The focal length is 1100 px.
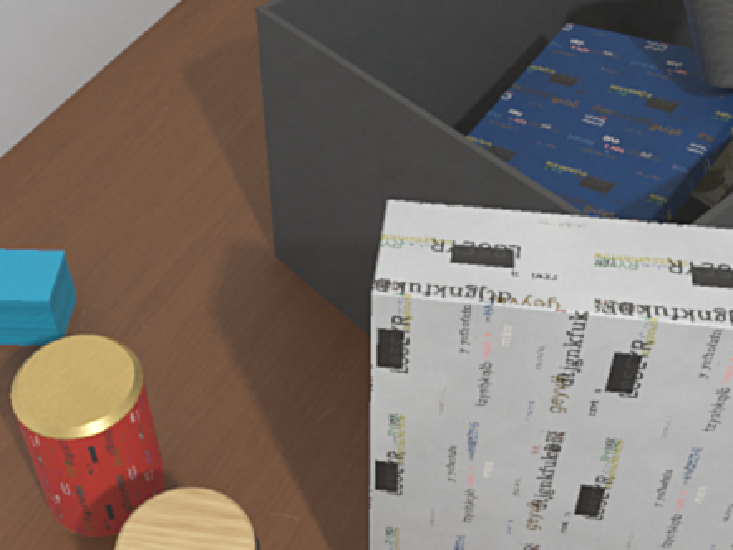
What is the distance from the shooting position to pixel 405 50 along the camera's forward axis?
0.80 metres

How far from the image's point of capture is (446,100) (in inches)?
34.26

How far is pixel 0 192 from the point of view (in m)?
0.88

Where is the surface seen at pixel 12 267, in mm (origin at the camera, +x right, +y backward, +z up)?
(-248, -759, 5)

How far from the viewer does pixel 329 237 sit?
0.75 m

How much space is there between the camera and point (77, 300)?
0.80 m

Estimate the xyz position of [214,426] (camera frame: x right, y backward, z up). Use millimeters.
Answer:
(-100, -726, -100)

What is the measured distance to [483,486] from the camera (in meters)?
0.51

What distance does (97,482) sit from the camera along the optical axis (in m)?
0.62

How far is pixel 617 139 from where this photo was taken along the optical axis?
2.462ft

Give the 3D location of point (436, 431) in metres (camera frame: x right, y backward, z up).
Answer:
(0.031, -0.489, -0.069)

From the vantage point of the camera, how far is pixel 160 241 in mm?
846
